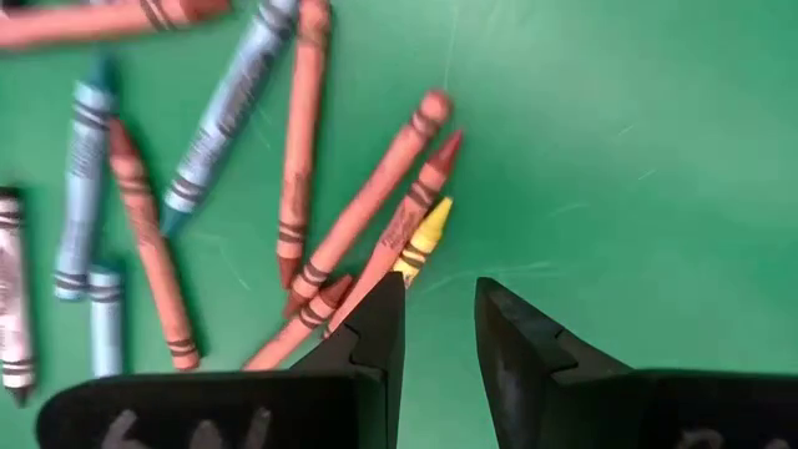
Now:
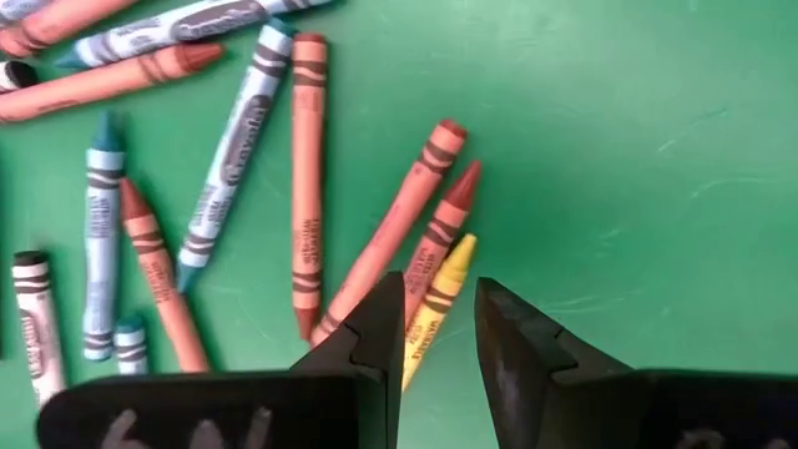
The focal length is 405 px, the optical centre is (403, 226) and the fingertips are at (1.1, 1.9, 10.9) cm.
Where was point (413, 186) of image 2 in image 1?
[400, 149]
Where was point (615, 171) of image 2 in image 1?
[577, 151]
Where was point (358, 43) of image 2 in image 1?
[359, 11]
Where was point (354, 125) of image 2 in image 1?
[349, 89]
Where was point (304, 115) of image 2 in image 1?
[305, 74]
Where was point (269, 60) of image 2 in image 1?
[274, 18]
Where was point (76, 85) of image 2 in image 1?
[75, 20]
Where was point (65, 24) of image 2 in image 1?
out of view
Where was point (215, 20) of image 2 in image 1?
out of view
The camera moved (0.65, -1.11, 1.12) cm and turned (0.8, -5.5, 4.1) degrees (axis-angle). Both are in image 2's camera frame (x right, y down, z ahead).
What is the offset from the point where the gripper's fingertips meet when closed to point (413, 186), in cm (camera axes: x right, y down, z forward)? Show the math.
In image 1: (400, 149)
Lens distortion: small
Corrected for the turn = (400, 149) rotated by (-0.8, 5.5, -4.1) degrees = (434, 154)
Disparity in y = 154 - 186 = -32 px
Pixels from centre = 154 - 226 = -72 px
Depth = (focal length * move down - pixels from centre * move ahead) / disparity = (405 * (-1.11) - (-72) * 1.12) / (-32) = (-449.55 - (-80.64)) / (-32) = -368.91 / (-32) = 11.5 cm
Right of the camera = (x - centre x) * depth / focal length = (413 - 403) * 11.5 / 405 = 0.3 cm
Down from the camera = (y - centre y) * depth / focal length = (186 - 226) * 11.5 / 405 = -1.1 cm
Offset = (right, down, depth) - fingertips = (0.3, -1.1, 11.5) - (1.1, 1.9, 10.9) = (-0.8, -3.0, 0.6) cm
Between the fingers? no
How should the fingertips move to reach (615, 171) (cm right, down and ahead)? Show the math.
In image 1: (577, 151)
Lens distortion: small
Corrected for the turn = (577, 151) rotated by (-0.8, 5.5, -4.1) degrees = (619, 139)
Disparity in y = 139 - 171 = -32 px
Pixels from centre = 139 - 226 = -87 px
Depth = (focal length * move down - pixels from centre * move ahead) / disparity = (405 * (-1.11) - (-87) * 1.12) / (-32) = (-449.55 - (-97.44)) / (-32) = -352.11 / (-32) = 11.0 cm
Right of the camera = (x - centre x) * depth / focal length = (615 - 403) * 11.0 / 405 = 5.8 cm
Down from the camera = (y - centre y) * depth / focal length = (171 - 226) * 11.0 / 405 = -1.5 cm
Offset = (right, down, depth) - fingertips = (5.8, -1.5, 11.0) - (1.1, 1.9, 10.9) = (4.7, -3.4, 0.1) cm
Between the fingers? no
